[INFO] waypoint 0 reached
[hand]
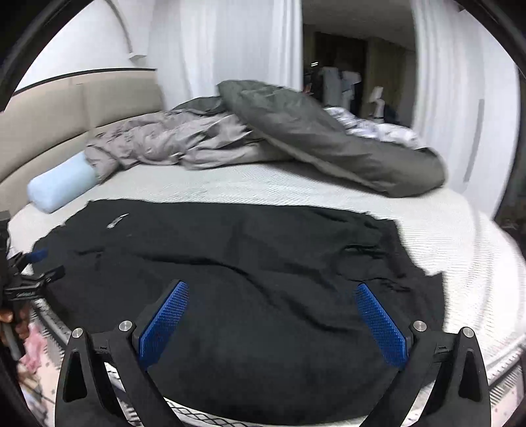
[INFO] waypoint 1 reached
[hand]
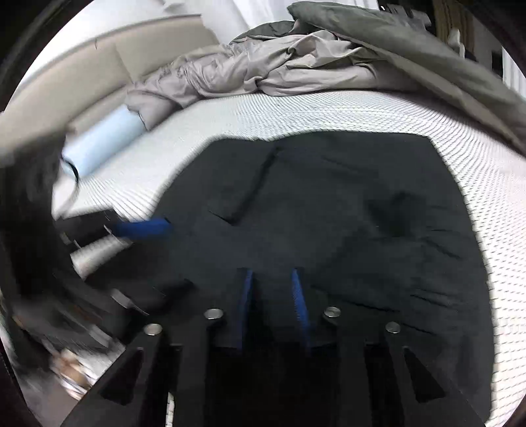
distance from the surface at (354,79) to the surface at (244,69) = 33.6 cm
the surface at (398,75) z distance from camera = 32.8 cm
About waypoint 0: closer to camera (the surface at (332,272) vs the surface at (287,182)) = The surface at (332,272)
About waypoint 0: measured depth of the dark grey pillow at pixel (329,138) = 56.8 cm
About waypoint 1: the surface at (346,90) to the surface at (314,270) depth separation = 30.5 cm
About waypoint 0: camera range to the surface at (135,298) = 22.0 cm
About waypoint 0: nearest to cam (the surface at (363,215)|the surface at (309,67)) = The surface at (363,215)
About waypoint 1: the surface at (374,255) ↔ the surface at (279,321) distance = 7.3 cm
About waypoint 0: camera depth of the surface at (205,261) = 28.2 cm
